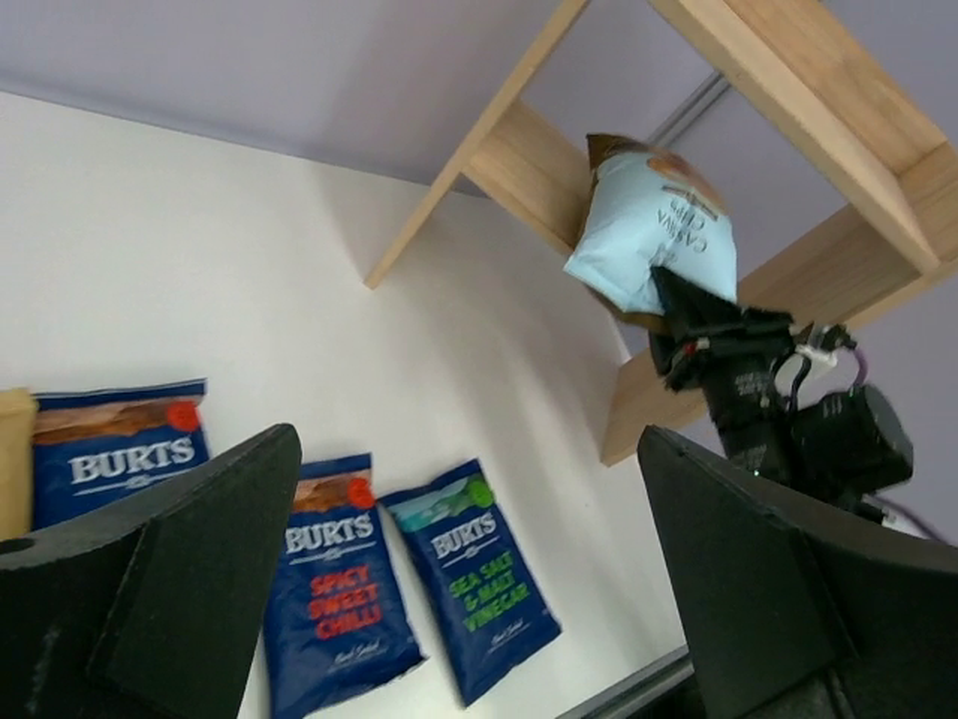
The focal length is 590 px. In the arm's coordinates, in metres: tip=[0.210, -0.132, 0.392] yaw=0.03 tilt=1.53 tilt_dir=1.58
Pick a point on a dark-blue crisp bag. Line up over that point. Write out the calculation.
Dark-blue crisp bag: at (494, 617)
Going straight down, the gripper lands at: (177, 674)
Offset right in the image ≈ 0.252 m
Offset up in the image ≈ 0.069 m
Image right, in the arm's axes = (cos(yaw), sin(yaw)) = (cos(0.03), sin(0.03)) = (1.000, 0.030)
Image up, in the arm's axes = (-sin(yaw), cos(yaw)) = (-0.030, 1.000)
Move = offset right × image right + offset up × image up = 0.252 × (1.000, 0.030) + 0.069 × (-0.030, 1.000) = (0.250, 0.077) m
Goal = tip + move = (0.210, -0.132) + (0.250, 0.077) = (0.460, -0.055) m
Distance to move = √(0.250² + 0.077²) = 0.262 m
Lined up before moving (within 0.02 m)? 0.262 ≥ 0.02, so no
